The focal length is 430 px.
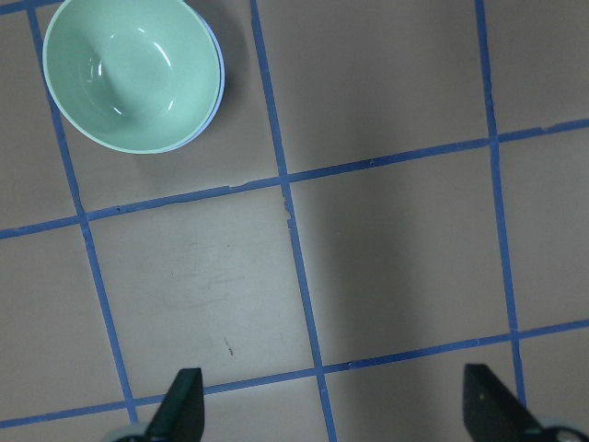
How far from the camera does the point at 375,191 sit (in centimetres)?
49.3

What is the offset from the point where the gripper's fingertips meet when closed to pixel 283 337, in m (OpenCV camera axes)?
(-0.028, 0.081, 0.355)

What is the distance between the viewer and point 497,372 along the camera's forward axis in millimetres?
515

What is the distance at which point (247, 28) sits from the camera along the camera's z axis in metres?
0.47

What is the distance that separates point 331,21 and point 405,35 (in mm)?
83

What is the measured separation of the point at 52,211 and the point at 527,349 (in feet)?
1.93

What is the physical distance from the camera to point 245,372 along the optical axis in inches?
20.51

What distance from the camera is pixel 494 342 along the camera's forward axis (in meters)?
0.51

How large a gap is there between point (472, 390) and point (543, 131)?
1.438 feet

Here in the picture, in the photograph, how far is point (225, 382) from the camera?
0.52 metres

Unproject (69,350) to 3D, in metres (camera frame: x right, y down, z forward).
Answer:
(-0.278, 0.156, 0.522)

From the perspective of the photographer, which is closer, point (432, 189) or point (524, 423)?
point (524, 423)

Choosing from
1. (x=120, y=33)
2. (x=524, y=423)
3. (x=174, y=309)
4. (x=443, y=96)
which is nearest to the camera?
(x=524, y=423)

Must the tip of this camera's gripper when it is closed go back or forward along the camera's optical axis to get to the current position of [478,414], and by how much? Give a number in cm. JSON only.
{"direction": "back", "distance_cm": 2.7}

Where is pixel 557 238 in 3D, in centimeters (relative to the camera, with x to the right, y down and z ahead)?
(30.2, 1.9, 49.5)

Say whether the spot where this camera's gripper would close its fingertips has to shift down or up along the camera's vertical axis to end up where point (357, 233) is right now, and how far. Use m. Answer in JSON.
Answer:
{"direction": "up", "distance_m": 0.045}

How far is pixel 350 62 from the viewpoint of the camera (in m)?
0.48

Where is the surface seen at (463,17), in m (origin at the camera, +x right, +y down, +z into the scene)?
(0.183, -0.226, 0.468)

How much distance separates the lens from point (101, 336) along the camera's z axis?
51.9 cm

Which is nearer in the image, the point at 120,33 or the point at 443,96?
the point at 120,33

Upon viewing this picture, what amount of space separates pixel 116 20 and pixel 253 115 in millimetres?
169

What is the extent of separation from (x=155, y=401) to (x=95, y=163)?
0.30m

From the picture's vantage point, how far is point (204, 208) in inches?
19.62

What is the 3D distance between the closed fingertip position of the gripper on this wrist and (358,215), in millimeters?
347

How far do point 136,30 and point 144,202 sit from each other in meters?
0.18

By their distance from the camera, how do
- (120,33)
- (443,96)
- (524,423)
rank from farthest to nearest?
(443,96) → (120,33) → (524,423)

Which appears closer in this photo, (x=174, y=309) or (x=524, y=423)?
(x=524, y=423)
